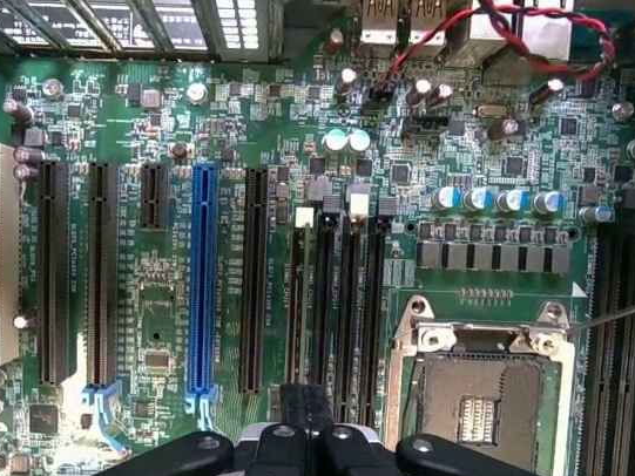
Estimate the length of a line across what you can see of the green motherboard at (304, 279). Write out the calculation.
Actual size ~ 23.7 cm
Endpoints: (18, 287), (593, 271)
Size in pixels = sqrt((593 - 18)**2 + (287 - 271)**2) = 575 px
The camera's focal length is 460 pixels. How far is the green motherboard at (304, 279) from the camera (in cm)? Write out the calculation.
Depth = focal length * actual size / size in pixels = 460 * 23.7 / 575 = 19.0 cm
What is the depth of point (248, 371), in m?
0.186
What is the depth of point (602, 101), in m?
0.184
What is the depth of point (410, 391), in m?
0.191
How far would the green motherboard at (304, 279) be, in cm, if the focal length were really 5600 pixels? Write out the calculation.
Depth = focal length * actual size / size in pixels = 5600 * 23.7 / 575 = 230.8 cm
